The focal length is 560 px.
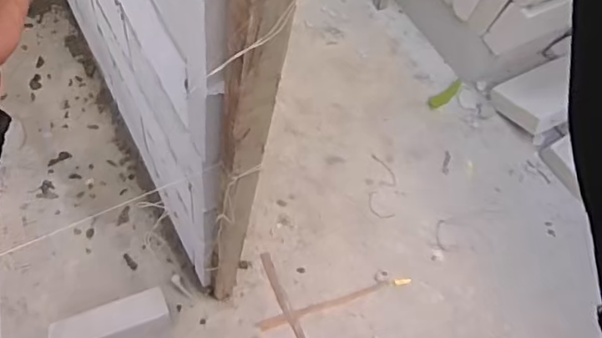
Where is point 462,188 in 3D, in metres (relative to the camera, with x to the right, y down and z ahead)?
(0.488, 0.053, 1.829)

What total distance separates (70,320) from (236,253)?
1.425 feet

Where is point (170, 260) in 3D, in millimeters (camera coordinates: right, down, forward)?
(-365, 256, 1542)

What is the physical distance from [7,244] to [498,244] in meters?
1.373

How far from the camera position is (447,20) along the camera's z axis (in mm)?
1973

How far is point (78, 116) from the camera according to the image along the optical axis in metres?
1.643

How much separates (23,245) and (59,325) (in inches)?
12.43

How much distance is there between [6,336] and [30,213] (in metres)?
0.338

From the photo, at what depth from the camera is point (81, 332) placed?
4.100 feet

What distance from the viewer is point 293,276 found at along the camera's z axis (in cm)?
160.0

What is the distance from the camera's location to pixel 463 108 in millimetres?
1987

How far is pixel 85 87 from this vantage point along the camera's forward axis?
5.589ft

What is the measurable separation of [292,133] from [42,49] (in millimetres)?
884

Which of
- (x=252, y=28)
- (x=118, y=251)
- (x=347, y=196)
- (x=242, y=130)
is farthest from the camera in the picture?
(x=347, y=196)

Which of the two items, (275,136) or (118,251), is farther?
(275,136)

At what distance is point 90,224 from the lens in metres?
1.536

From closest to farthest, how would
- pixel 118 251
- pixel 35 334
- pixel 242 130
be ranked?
pixel 242 130
pixel 35 334
pixel 118 251

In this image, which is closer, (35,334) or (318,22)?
(35,334)

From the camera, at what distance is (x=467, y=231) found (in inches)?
68.58

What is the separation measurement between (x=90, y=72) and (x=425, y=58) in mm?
1190

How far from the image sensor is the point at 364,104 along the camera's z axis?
1.868 m

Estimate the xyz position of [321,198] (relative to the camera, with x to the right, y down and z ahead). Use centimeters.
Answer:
(5.5, 8.5, 172.6)
